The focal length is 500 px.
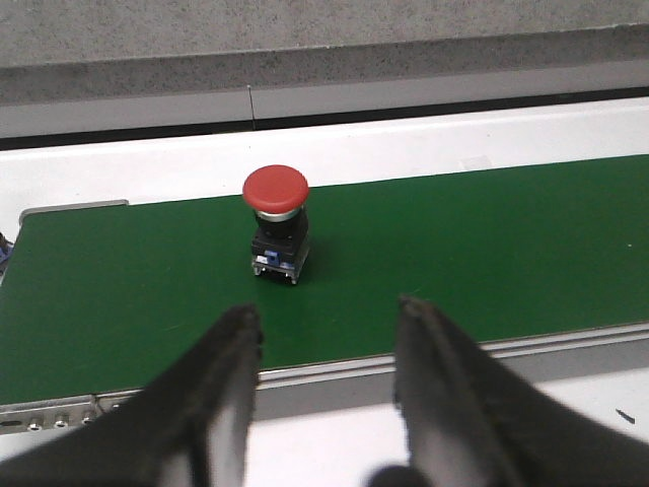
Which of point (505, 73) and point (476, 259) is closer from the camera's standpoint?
point (476, 259)

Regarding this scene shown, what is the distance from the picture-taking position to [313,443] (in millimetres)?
325

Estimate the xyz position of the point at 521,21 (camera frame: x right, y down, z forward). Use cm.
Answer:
(21.0, -21.2, 53.6)

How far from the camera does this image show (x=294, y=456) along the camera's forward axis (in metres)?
0.319

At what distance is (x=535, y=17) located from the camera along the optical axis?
540 millimetres

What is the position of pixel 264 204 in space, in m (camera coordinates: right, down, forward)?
(-0.034, -0.009, 0.278)

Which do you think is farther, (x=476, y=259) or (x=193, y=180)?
(x=193, y=180)

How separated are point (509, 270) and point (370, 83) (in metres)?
0.283

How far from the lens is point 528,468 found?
63 mm

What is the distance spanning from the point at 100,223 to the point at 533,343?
306mm

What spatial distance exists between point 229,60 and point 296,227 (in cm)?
26.5

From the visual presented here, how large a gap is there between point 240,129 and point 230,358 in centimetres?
49.1

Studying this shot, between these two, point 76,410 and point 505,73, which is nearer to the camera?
point 76,410

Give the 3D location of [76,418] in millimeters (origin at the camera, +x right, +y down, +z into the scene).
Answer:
(-139, 111, 281)

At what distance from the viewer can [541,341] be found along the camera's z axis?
30.4cm

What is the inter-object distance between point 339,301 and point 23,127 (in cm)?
40.1

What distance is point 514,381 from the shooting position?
8.2 cm

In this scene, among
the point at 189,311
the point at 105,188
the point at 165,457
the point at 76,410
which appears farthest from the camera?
the point at 105,188

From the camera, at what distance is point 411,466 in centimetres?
10.7

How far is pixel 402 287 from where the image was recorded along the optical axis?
0.328 meters

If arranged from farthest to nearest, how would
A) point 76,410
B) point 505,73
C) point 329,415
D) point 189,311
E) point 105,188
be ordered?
point 505,73, point 105,188, point 329,415, point 189,311, point 76,410

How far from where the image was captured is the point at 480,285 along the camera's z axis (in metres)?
0.330

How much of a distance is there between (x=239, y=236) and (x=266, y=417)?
4.91 inches
